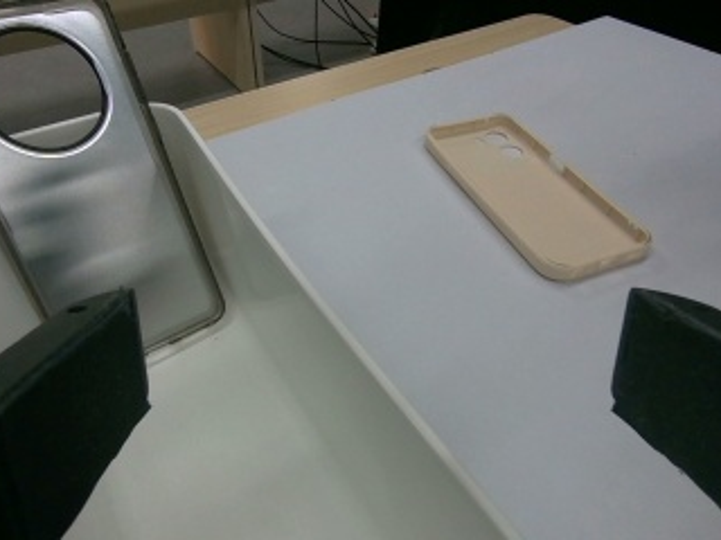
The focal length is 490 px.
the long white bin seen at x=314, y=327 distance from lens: 16.0 centimeters
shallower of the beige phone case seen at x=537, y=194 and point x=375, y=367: Point x=375, y=367
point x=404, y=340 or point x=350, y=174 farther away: Point x=350, y=174
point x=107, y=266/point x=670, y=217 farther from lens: Point x=670, y=217
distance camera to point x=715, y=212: 34.5 centimeters
